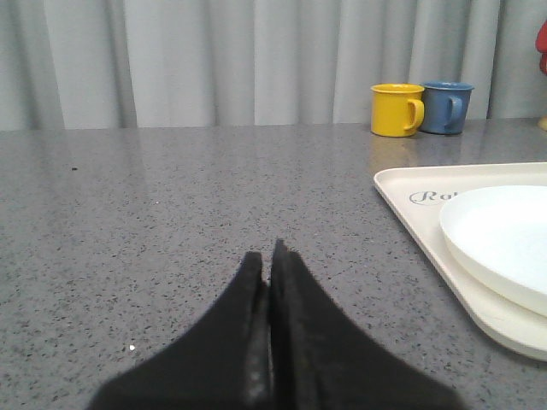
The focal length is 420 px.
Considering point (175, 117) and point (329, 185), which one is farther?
point (175, 117)

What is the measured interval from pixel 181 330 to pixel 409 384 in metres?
0.20

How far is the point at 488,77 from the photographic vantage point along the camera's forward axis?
2.284 ft

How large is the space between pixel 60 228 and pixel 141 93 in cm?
37.2

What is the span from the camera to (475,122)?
70.1 cm

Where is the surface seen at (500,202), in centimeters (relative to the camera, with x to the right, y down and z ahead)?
(19.3, 1.4, 36.1)

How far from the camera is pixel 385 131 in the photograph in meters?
0.63

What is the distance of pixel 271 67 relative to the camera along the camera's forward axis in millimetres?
682

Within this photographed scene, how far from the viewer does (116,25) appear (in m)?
0.66

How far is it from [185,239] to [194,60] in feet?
1.35

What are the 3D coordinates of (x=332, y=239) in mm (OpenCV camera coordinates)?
(47, 42, 332)

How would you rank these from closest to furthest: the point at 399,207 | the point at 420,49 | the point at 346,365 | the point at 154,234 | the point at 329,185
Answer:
the point at 346,365
the point at 154,234
the point at 399,207
the point at 329,185
the point at 420,49

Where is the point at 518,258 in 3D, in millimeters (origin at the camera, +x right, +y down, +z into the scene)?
(169, 50, 293)

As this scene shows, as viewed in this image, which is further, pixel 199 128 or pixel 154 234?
pixel 199 128

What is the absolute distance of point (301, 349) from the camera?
72 millimetres

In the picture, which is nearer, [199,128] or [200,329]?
[200,329]

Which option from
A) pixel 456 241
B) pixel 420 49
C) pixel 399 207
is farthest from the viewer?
pixel 420 49

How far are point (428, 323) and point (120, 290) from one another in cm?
19.1

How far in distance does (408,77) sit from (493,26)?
146 millimetres

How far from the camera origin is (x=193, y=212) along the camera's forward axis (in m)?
0.39

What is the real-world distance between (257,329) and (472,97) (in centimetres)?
72.7

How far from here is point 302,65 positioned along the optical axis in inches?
27.21

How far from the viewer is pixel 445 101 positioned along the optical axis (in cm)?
60.6
